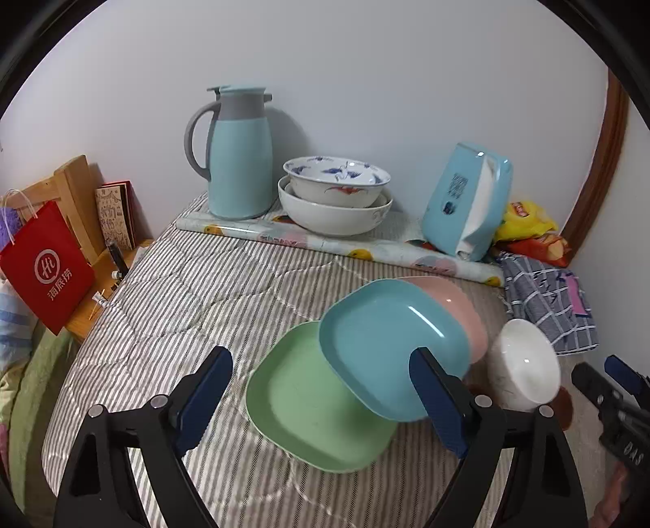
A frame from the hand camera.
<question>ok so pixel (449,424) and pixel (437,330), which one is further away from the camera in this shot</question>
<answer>pixel (437,330)</answer>
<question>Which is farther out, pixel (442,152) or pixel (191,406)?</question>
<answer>pixel (442,152)</answer>
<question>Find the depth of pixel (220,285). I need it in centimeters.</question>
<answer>approx. 32.7 centimeters</answer>
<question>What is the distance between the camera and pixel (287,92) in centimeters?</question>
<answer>approx. 37.3 centimeters</answer>
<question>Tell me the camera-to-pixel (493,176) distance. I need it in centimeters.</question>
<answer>approx. 27.6 centimeters</answer>
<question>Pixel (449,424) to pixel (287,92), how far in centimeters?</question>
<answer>approx. 52.3 centimeters</answer>
